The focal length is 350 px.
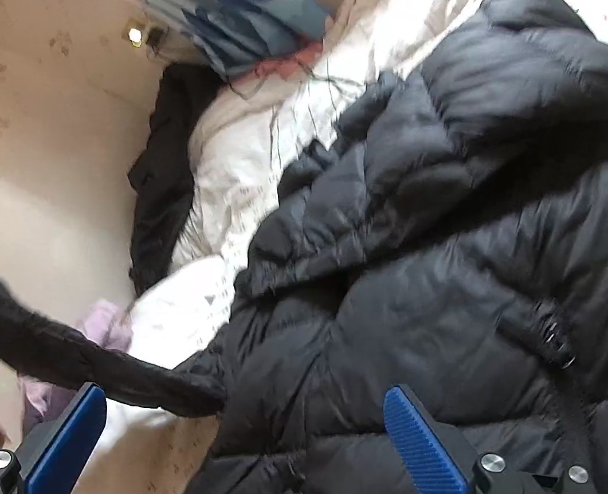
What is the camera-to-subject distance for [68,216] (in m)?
0.971

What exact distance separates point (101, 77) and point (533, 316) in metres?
1.571

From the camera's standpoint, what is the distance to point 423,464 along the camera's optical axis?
0.078 meters

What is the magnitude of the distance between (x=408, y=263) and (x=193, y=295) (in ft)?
1.629

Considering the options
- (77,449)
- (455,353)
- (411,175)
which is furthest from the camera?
(411,175)

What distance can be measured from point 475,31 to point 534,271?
209mm

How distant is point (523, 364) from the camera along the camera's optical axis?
0.160 m

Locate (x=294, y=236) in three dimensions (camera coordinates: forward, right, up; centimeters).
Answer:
(36.6, -0.9, 1.1)

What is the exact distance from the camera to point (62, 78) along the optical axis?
45.66 inches

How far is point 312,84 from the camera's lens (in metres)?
0.690

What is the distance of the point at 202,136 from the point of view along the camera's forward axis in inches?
34.65

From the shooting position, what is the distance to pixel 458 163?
0.241 m

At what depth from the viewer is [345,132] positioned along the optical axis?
42.2 centimetres

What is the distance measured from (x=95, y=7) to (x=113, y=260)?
0.951 metres

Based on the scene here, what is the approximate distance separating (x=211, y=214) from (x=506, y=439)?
2.351 feet

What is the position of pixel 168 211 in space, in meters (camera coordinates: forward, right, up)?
(0.844, -0.333, 0.095)

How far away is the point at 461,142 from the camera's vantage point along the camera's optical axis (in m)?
0.237

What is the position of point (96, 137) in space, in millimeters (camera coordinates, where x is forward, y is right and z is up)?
(1155, -764, 444)

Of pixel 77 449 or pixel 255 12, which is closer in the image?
pixel 77 449

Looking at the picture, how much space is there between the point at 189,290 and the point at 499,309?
59.1cm

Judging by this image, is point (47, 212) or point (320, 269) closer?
point (320, 269)

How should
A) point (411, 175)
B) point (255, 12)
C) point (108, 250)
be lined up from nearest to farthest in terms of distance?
point (411, 175)
point (255, 12)
point (108, 250)

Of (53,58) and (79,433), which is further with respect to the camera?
(53,58)
